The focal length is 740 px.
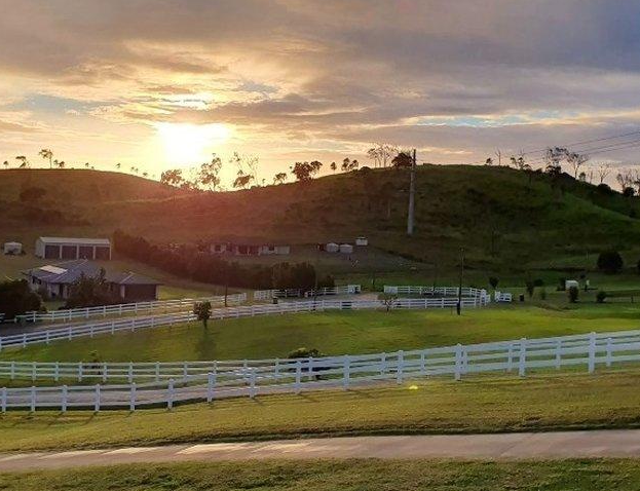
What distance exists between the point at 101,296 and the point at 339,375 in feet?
112

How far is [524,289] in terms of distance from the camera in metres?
75.0

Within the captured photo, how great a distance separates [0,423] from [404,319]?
26382 millimetres

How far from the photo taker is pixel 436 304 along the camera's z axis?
57397mm

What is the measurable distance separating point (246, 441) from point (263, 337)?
26.2m

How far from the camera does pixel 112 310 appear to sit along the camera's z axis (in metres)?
56.2

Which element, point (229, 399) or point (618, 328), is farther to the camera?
point (618, 328)

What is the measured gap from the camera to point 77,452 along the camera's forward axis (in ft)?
55.4

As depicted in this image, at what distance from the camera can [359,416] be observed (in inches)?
695

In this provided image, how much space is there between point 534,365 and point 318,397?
21.8ft

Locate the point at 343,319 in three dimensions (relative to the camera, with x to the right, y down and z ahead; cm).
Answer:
(149, 473, 4705)

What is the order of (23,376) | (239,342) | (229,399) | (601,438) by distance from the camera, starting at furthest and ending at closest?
(239,342), (23,376), (229,399), (601,438)

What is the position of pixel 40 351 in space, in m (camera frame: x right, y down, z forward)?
(-16.08, 6.12, 42.23)

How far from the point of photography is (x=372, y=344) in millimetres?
37737

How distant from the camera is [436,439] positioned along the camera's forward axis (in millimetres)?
15048

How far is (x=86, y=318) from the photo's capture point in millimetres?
53557

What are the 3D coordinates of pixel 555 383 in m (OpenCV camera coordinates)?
(6.49, 3.82, 20.65)

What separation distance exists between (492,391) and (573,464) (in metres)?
7.64

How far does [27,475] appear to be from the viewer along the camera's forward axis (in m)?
14.5

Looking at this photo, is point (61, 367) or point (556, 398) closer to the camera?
point (556, 398)

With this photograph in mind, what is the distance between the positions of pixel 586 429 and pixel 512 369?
10.1 meters

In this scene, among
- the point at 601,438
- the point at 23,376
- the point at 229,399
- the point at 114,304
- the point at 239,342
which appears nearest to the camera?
the point at 601,438

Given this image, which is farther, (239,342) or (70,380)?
(239,342)
